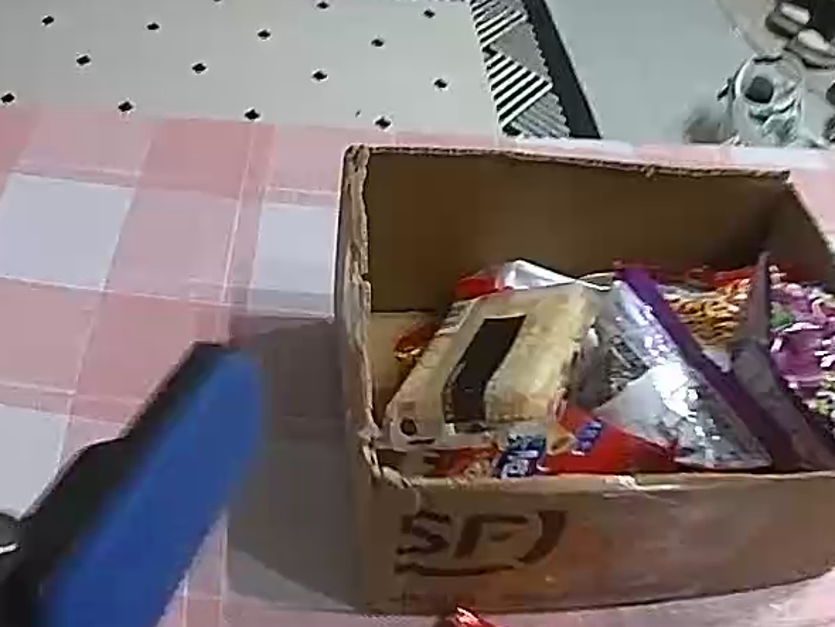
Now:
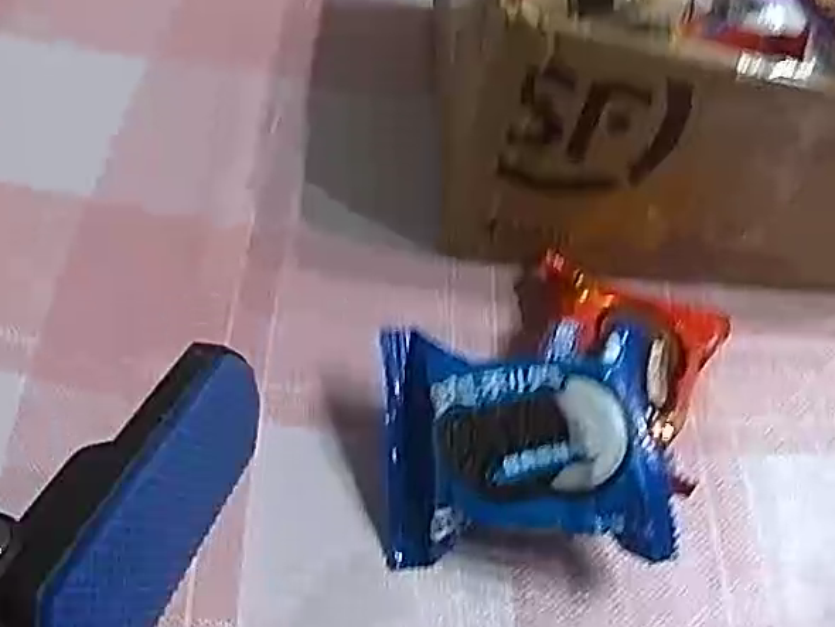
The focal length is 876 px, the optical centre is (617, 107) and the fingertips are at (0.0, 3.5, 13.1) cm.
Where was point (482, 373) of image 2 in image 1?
out of view
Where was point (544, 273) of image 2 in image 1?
[457, 624]
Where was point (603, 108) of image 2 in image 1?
[482, 529]
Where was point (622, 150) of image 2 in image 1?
[508, 549]
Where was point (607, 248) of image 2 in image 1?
[515, 598]
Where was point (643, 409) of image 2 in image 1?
out of view
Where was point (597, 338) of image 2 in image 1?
out of view
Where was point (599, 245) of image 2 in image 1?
[507, 597]
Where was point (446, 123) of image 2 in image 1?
[351, 493]
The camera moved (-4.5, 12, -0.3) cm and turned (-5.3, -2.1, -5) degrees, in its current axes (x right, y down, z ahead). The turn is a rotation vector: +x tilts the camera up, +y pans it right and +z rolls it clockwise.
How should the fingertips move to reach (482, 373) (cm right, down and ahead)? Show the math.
Match in image 1: out of view, so can't triangulate
Depth by eye ≈ 25.8 cm
Right of the camera ≈ -4.1 cm
Down from the camera ≈ 8.2 cm
Offset = (right, down, depth) − fingertips = (-4.1, 8.2, 25.8) − (0.0, 3.5, 13.1) = (-4.1, 4.7, 12.7) cm
Between the fingers? no
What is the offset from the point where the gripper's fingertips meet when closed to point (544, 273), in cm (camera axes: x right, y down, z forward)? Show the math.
Match in image 1: (457, 624)
Lens distortion: too large to triangulate
Depth by eye ≈ 35.2 cm
Right of the camera = (x − centre x) × depth ÷ focal length = (544 − 617) × 35.2 ÷ 876 = -2.9 cm
Down from the camera = (y − centre y) × depth ÷ focal length = (273 − 107) × 35.2 ÷ 876 = 6.7 cm
Offset = (right, down, depth) − fingertips = (-2.9, 6.7, 35.2) − (0.0, 3.5, 13.1) = (-2.9, 3.2, 22.1) cm
Between the fingers? no
